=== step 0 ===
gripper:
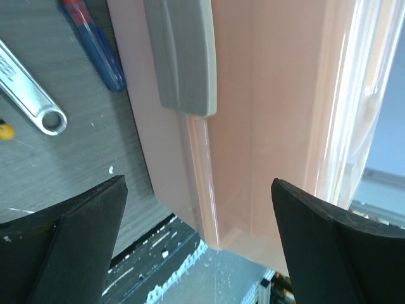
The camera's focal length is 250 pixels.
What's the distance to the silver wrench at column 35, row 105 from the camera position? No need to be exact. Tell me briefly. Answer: The camera is 20 cm from the silver wrench at column 35, row 105.
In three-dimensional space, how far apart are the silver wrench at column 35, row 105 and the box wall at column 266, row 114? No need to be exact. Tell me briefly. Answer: Roughly 19 cm in a straight line.
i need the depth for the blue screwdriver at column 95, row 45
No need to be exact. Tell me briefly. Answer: It's 22 cm away.
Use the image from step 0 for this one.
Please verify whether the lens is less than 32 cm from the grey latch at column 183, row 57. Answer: Yes.
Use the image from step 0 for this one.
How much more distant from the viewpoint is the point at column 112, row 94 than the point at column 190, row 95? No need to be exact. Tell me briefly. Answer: It's 8 cm deeper.
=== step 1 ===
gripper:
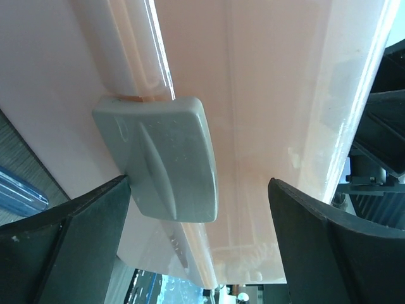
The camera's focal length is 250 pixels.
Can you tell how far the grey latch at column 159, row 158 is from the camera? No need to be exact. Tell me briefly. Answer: Roughly 13 cm.
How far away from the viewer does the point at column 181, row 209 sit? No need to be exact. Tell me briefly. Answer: Somewhere near 15 cm.
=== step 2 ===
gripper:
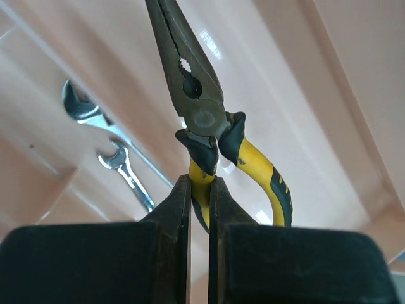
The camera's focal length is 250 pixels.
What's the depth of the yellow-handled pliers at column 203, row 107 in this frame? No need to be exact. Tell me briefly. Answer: 11 cm, roughly.
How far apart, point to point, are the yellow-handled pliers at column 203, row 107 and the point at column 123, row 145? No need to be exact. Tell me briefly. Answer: Straight line: 22 cm.
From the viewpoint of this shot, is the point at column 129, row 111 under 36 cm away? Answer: Yes.
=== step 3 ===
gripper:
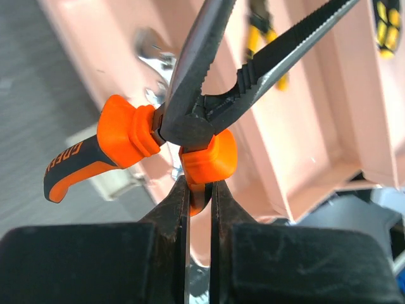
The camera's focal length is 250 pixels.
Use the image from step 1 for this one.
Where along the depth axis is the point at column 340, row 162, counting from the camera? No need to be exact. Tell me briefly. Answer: I'd say 14 cm.
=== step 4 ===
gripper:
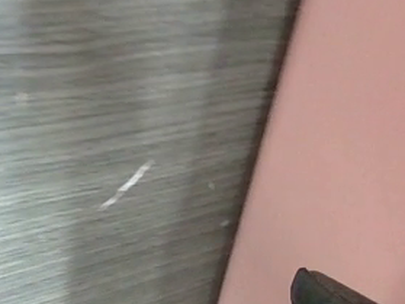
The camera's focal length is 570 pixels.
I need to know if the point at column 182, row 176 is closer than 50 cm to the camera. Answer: Yes.
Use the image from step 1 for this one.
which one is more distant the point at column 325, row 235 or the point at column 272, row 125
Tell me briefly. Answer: The point at column 272, row 125 is the farther one.
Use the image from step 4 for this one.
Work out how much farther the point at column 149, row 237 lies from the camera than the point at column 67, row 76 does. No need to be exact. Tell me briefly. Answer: 5 cm farther.
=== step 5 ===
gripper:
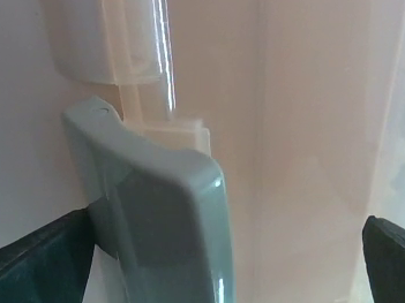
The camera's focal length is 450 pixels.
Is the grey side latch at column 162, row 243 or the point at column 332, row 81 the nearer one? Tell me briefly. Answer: Closer: the grey side latch at column 162, row 243
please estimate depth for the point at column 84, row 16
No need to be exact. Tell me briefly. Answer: Approximately 12 cm.
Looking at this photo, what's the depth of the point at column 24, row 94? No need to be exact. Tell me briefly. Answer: 14 cm or so.
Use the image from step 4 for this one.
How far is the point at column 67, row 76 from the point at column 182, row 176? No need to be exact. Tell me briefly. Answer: 7 cm or so.
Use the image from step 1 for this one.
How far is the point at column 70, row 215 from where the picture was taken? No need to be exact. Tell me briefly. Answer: Around 9 cm.
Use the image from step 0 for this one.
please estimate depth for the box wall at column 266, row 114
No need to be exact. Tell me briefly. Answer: Roughly 18 cm.
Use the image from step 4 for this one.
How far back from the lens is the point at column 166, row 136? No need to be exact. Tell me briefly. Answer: Close to 21 cm.
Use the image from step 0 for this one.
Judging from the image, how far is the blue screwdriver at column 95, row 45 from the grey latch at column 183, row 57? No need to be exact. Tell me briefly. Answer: Roughly 11 cm.
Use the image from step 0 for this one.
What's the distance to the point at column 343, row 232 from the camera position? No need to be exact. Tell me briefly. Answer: Roughly 7 cm.
